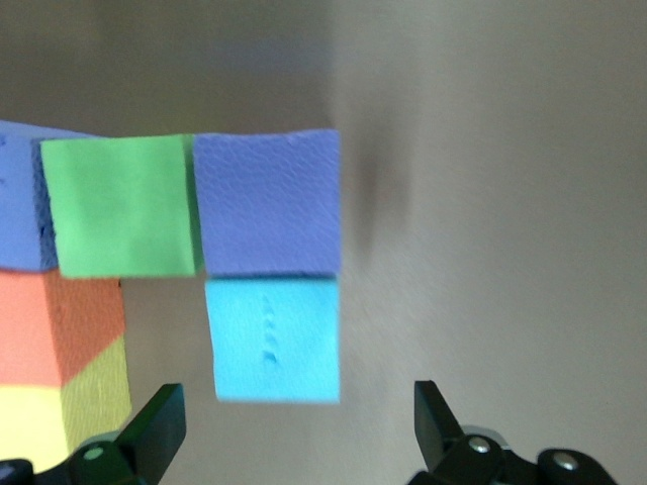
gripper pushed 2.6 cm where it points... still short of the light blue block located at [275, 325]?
Nope.

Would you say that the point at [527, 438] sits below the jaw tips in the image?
Yep.

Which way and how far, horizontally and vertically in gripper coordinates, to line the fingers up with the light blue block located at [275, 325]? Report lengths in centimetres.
1.1 cm left and 2.2 cm up.

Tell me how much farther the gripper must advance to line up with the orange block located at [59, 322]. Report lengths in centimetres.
2.2 cm.

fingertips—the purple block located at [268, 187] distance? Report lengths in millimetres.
84 mm.

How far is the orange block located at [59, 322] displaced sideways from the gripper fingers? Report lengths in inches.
4.5 in left.

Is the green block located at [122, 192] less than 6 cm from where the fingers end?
Nope.

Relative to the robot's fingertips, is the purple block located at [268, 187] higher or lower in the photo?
Higher.

